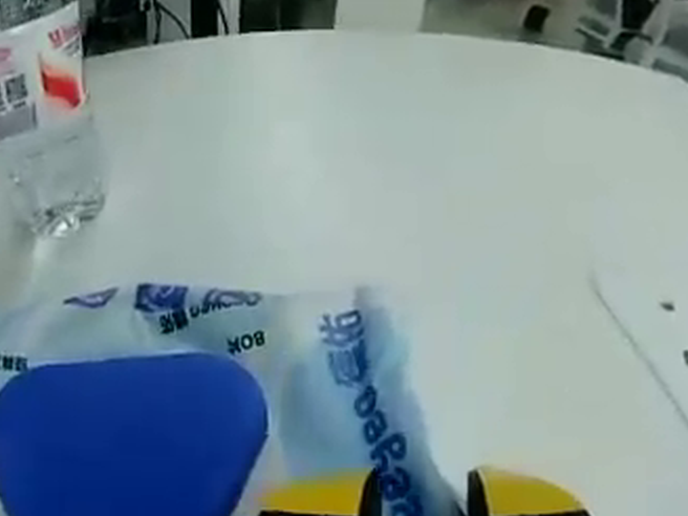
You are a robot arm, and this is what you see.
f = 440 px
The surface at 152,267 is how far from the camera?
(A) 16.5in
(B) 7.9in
B
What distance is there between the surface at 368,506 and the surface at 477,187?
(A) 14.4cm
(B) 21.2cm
B
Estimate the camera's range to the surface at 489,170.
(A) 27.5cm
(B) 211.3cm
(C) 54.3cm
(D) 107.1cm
A
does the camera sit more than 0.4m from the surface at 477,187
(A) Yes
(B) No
B
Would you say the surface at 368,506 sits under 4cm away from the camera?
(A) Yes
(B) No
B
